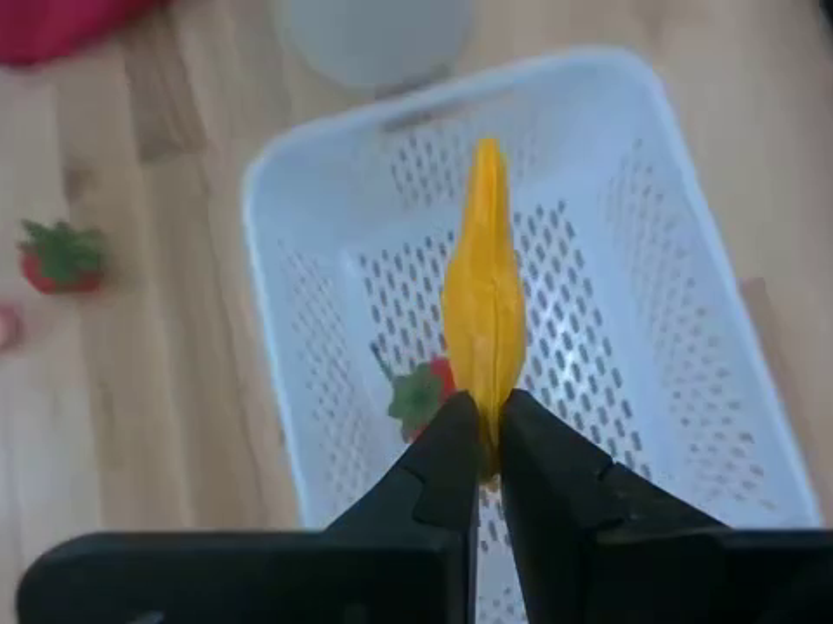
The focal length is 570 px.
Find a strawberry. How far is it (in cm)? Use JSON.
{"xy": [61, 250], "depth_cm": 27.2}
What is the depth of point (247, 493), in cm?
26.5
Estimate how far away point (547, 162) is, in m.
0.26
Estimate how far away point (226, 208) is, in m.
0.29
